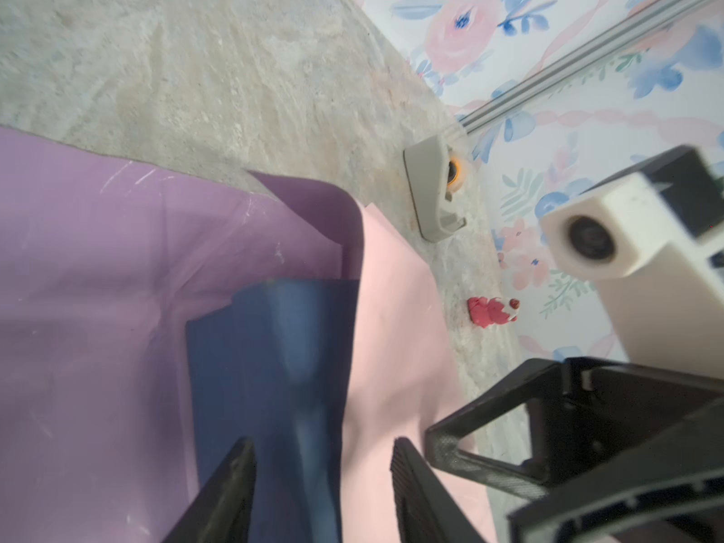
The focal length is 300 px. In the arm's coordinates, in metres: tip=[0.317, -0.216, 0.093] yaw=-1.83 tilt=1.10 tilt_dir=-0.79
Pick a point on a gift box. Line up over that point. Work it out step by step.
Gift box: at (266, 376)
Where the gripper would land: (322, 447)
Gap right in the image ≈ -0.017 m
Gap up in the image ≈ 0.020 m
Image right, in the arm's axes = (cos(yaw), sin(yaw)) = (cos(-1.83), sin(-1.83)) = (-0.256, -0.967)
Image up, in the arm's axes = (-sin(yaw), cos(yaw)) = (0.967, -0.256)
Move = gap right × image right + gap up × image up = -0.017 × (-0.256, -0.967) + 0.020 × (0.967, -0.256) = (0.024, 0.011) m
Goal = tip + move = (0.317, -0.216) + (0.024, 0.011) = (0.341, -0.205) m
Length of the move = √(0.024² + 0.011²) = 0.026 m
Lined up to begin with (within 0.02 m)? 0.026 ≥ 0.02, so no
